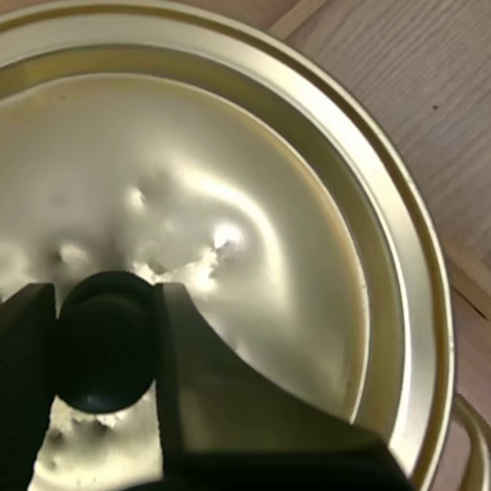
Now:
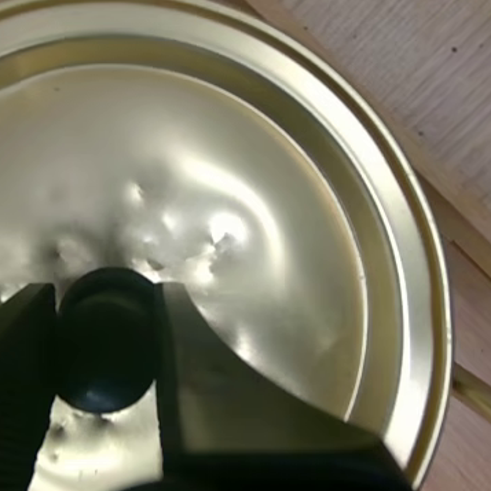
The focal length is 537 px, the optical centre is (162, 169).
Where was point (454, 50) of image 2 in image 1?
[435, 107]
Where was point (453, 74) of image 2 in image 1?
[435, 128]
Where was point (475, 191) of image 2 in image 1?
[455, 228]
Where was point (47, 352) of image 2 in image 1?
on the gripper
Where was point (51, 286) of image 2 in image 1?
on the gripper
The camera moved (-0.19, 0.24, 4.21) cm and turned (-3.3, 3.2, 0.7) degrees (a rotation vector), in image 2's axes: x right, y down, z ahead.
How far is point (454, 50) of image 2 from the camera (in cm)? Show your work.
Same point in image 1: (435, 107)
Lens distortion: small
Without the rotation = (435, 107) rotated by (3.3, -3.2, -0.7) degrees = (399, 74)
Disparity in x = 399 - 454 = -55 px
Pixels from centre = 399 - 162 = 237 px
Depth = (focal length * move right - pixels from centre * move ahead) / disparity = (537 * (-0.19) - 237 * 4.21) / (-55) = (-102.03 - 997.77) / (-55) = -1099.8 / (-55) = 20.0 cm
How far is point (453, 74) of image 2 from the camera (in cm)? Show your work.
Same point in image 1: (435, 128)
Lens distortion: small
Without the rotation = (435, 128) rotated by (3.3, -3.2, -0.7) degrees = (399, 95)
Disparity in x = 399 - 453 = -54 px
Pixels from centre = 399 - 162 = 237 px
Depth = (focal length * move right - pixels from centre * move ahead) / disparity = (537 * (-0.19) - 237 * 4.21) / (-54) = (-102.03 - 997.77) / (-54) = -1099.8 / (-54) = 20.4 cm
